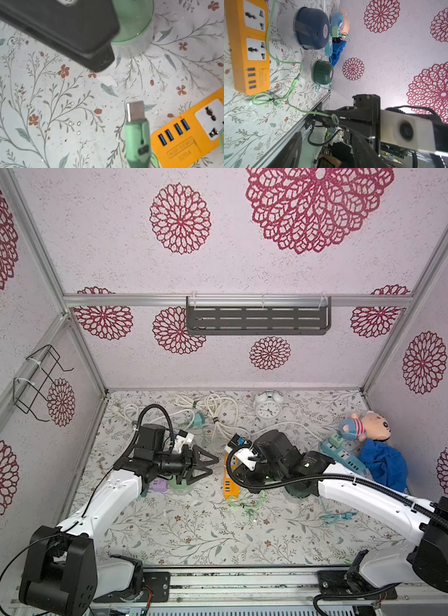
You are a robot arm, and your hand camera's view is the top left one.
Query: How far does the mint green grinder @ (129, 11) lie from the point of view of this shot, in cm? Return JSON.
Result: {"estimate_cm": 21.0}
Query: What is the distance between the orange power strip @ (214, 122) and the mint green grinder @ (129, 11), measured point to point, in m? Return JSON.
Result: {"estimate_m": 0.151}
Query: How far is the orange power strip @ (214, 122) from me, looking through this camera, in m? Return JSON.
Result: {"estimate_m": 0.224}
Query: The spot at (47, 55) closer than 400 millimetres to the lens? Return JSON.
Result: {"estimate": true}
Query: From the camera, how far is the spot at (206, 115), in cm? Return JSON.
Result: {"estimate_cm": 22.8}
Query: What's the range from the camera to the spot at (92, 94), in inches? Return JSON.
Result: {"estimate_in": 12.0}
